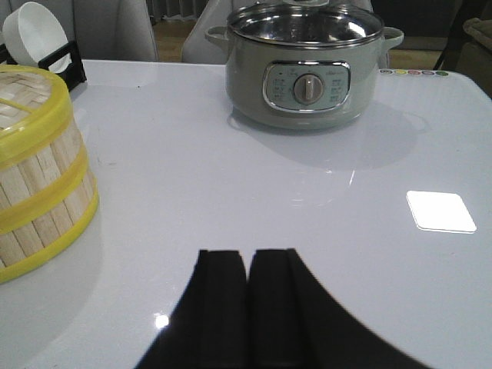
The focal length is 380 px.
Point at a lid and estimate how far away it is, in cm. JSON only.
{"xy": [282, 23], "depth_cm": 65.1}
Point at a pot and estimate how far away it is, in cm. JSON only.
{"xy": [301, 68], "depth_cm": 50.4}
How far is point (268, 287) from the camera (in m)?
0.094
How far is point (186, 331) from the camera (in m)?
0.075
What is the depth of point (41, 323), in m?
0.329
